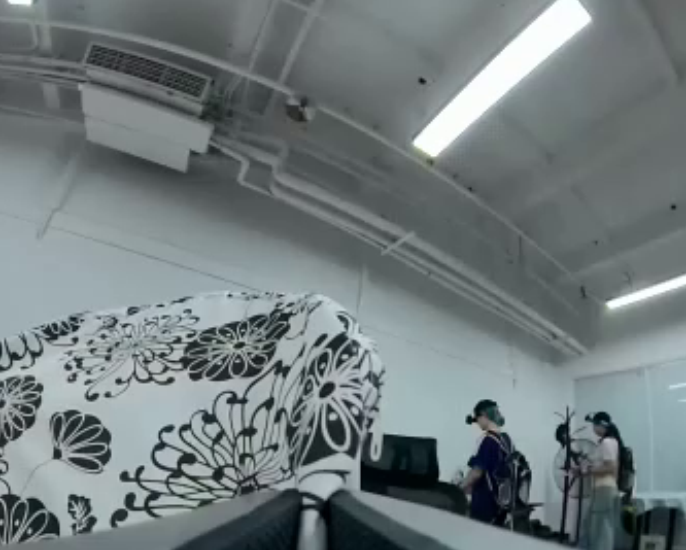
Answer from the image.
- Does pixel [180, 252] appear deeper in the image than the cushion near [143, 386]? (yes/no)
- yes
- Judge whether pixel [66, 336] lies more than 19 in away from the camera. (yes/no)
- no
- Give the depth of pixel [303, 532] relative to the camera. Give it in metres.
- 0.081 m
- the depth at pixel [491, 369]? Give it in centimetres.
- 237.9 cm
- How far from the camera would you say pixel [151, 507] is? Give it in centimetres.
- 11.9 cm
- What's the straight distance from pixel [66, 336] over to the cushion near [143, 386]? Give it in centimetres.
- 11.9 cm
